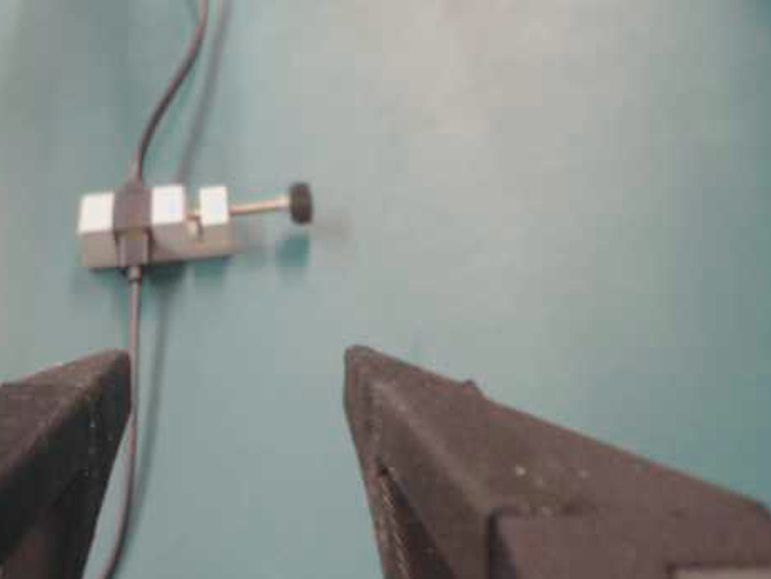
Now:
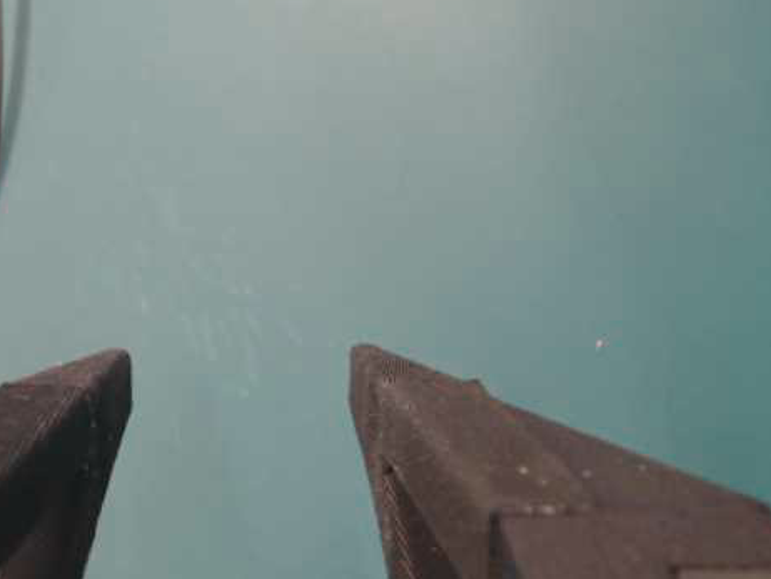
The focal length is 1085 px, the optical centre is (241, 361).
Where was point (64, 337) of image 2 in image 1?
out of view
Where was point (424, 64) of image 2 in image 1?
hidden
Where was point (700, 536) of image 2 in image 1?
on the gripper
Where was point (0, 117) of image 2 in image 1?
[136, 497]
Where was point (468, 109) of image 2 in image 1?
hidden
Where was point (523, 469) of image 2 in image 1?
on the gripper
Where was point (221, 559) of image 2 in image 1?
out of view
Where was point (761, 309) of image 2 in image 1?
out of view
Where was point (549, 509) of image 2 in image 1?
on the gripper
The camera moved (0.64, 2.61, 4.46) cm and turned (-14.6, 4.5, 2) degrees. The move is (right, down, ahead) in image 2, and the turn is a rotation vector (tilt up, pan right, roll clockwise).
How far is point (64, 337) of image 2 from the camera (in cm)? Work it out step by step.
In image 1: out of view, so can't triangulate
Depth by eye ≈ 27.9 cm
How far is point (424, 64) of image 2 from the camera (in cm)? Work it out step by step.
In image 1: hidden, so can't triangulate
Depth by eye ≈ 32.0 cm
